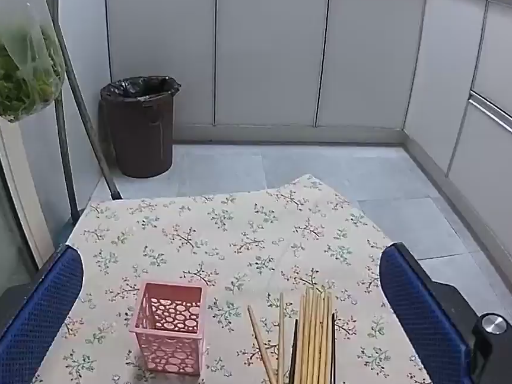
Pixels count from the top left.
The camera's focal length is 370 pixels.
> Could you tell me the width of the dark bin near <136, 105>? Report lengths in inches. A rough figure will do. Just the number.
9
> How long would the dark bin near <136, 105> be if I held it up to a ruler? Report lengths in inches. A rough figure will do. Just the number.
14
